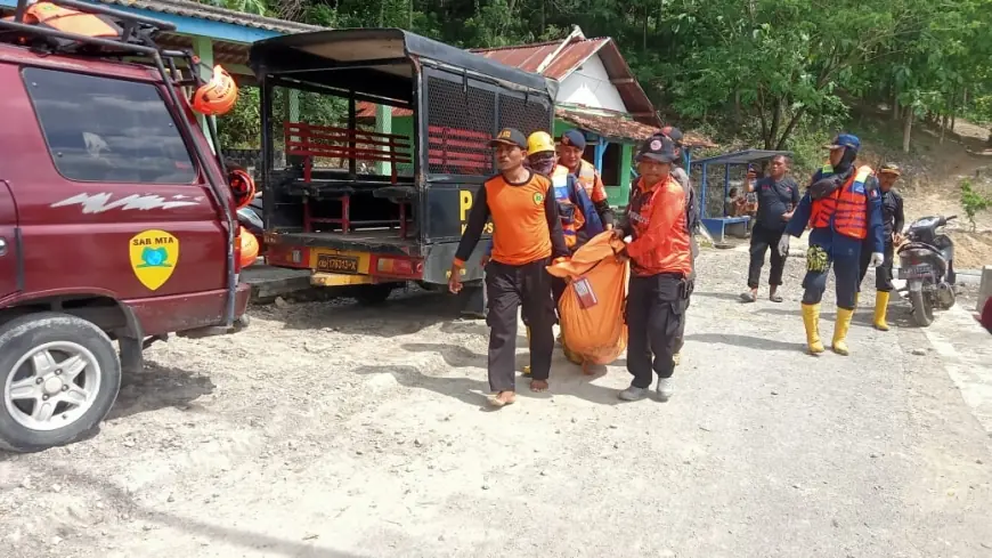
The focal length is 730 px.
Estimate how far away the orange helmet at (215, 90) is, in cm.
421.1
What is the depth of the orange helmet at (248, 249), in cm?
459.8
